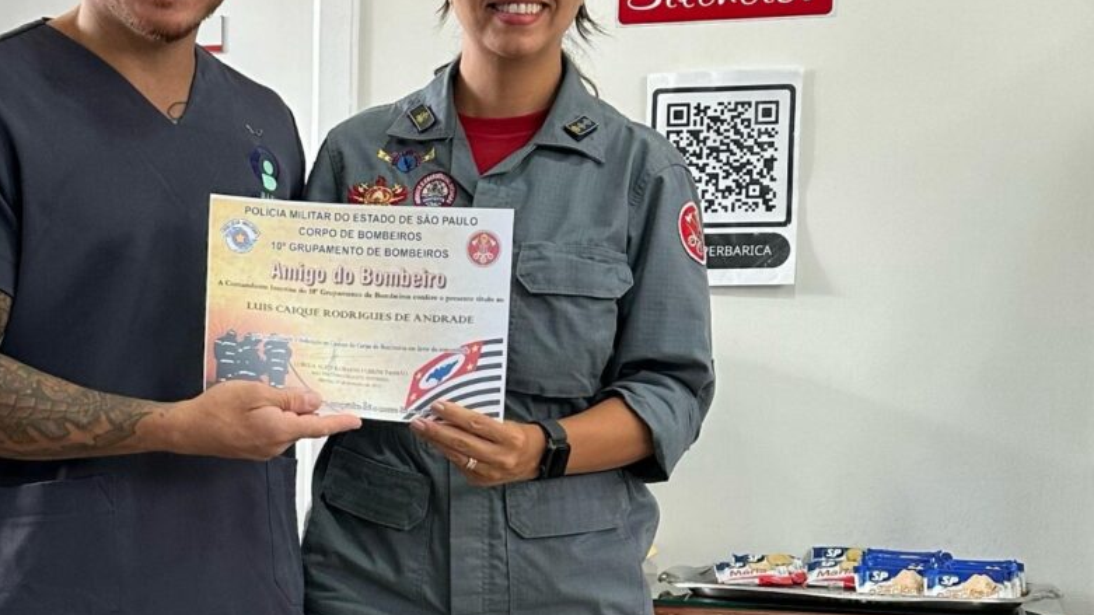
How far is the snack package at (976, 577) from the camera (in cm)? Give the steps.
Opposite edges: (928, 578), (1025, 580)
Actual size ~ 14.1 cm
Size in the image = sqrt((1025 - 928)**2 + (580 - 578)**2) = 97 px
Focal length ~ 1600 px
Depth = focal length * actual size / size in the image = 1600 * 14.1 / 97 = 232.6 cm
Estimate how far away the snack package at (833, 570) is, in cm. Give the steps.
Opposite edges: (804, 563), (860, 563)
Actual size ~ 8.4 cm
Size in the image = 860 - 804 = 56 px
Depth = focal length * actual size / size in the image = 1600 * 8.4 / 56 = 240.0 cm
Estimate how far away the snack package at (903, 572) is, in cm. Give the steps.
Opposite edges: (861, 556), (951, 559)
Actual size ~ 13.1 cm
Size in the image = sqrt((951 - 861)**2 + (559 - 556)**2) = 90 px
Depth = focal length * actual size / size in the image = 1600 * 13.1 / 90 = 232.9 cm
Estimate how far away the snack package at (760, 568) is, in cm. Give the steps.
Opposite edges: (714, 570), (806, 570)
Actual size ~ 13.9 cm
Size in the image = 806 - 714 = 92 px
Depth = focal length * actual size / size in the image = 1600 * 13.9 / 92 = 241.7 cm
